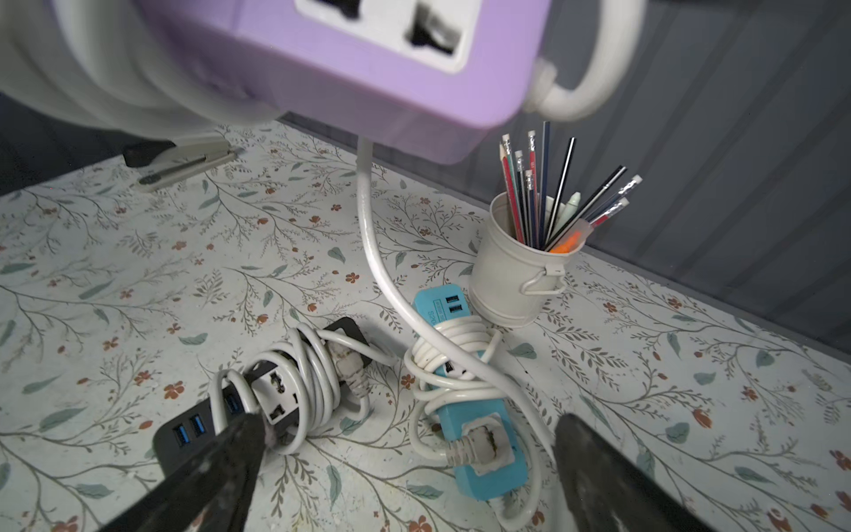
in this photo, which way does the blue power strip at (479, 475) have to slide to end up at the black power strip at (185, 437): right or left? Left.
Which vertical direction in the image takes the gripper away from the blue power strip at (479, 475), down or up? Up.
